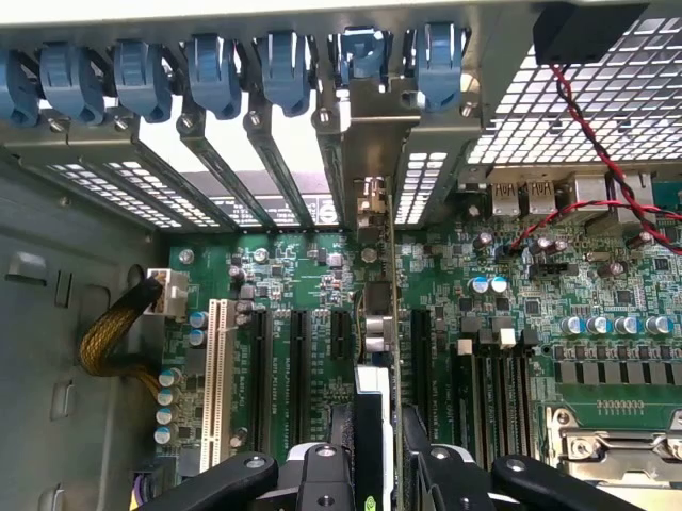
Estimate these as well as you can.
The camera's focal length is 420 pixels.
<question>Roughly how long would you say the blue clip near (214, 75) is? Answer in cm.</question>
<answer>approximately 2.2 cm</answer>
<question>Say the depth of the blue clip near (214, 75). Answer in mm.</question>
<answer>approximately 109 mm</answer>
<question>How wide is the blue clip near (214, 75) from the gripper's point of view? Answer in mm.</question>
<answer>approximately 12 mm</answer>
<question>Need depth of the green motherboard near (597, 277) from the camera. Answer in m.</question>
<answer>approximately 0.215 m</answer>
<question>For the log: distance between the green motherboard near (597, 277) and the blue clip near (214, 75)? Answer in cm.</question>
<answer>approximately 20.5 cm</answer>
